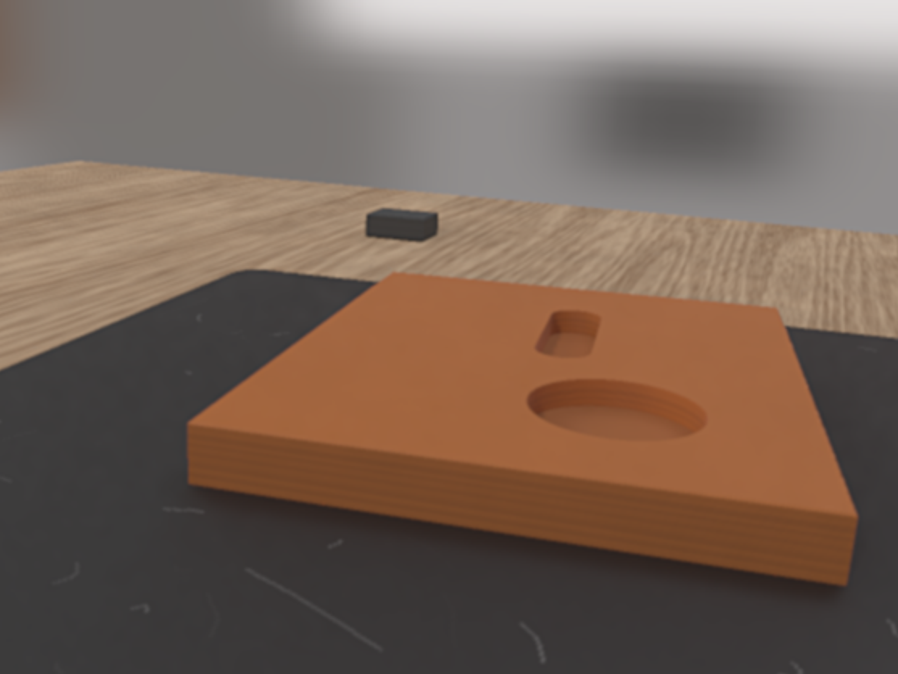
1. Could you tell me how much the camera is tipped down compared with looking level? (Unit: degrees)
16
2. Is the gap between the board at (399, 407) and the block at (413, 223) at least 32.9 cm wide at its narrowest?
Nope
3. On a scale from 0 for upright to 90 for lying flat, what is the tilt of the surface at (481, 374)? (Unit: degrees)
90
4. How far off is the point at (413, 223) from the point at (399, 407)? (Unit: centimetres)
31.5
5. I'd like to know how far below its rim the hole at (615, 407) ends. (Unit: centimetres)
0.8
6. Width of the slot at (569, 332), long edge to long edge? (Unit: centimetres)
1.7
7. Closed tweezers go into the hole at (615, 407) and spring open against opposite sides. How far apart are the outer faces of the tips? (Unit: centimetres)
4.5
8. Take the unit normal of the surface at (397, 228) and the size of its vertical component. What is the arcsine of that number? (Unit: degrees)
0
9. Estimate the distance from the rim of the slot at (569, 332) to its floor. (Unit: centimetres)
0.8
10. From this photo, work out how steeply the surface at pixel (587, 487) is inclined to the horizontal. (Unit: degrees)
89
